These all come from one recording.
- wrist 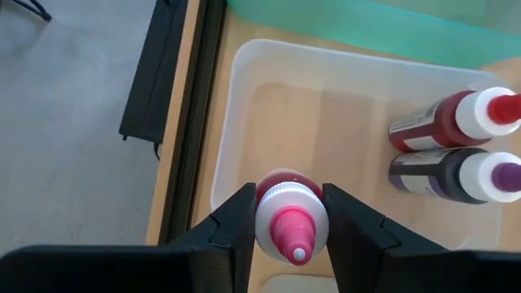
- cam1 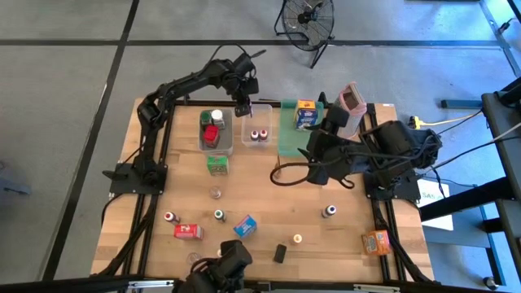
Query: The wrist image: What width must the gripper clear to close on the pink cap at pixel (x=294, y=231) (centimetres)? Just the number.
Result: 1.4
